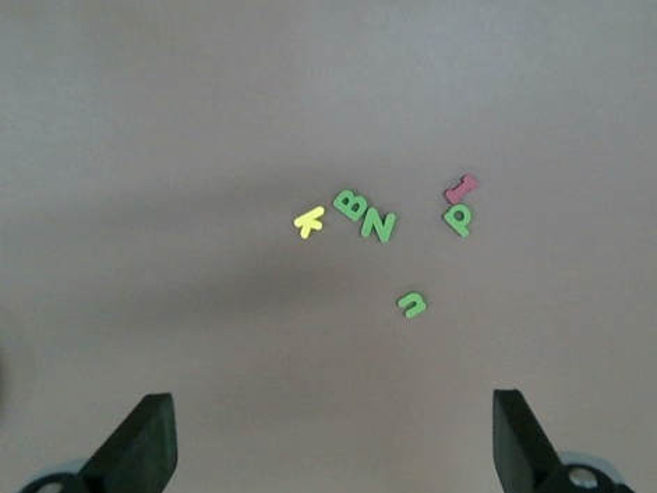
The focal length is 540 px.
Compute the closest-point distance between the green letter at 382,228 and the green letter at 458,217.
2.0 inches.

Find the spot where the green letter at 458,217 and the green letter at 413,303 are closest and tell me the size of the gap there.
3.0 inches.

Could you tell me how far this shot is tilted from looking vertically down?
15 deg.

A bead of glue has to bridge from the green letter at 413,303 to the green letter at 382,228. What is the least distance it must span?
2.4 inches.

